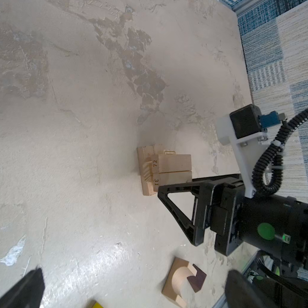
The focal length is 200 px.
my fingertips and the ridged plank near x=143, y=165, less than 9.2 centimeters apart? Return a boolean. False
